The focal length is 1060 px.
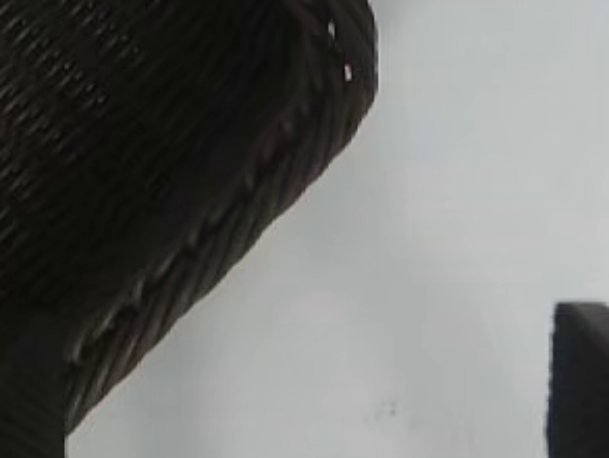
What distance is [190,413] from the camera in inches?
13.56

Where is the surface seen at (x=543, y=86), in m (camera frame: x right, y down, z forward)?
(0.069, -0.041, 0.305)

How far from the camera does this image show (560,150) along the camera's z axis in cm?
30.6

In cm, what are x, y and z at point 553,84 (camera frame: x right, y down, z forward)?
(7.1, -4.1, 30.4)

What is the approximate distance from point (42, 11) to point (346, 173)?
11.6 centimetres

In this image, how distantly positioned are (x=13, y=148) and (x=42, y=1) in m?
0.050

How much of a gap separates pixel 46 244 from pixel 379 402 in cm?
11.9

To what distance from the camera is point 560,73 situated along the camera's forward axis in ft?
0.996

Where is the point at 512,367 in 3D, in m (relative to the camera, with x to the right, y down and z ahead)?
(0.060, 0.039, 0.316)

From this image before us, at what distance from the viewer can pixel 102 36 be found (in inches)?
13.40

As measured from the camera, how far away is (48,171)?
1.146 feet

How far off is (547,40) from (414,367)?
10.4 cm

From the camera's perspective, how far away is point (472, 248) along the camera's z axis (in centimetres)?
31.5

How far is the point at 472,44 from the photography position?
31.0cm

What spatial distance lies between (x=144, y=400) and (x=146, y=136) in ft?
0.277

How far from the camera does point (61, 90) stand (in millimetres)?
345

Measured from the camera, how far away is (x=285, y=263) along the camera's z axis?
0.331m
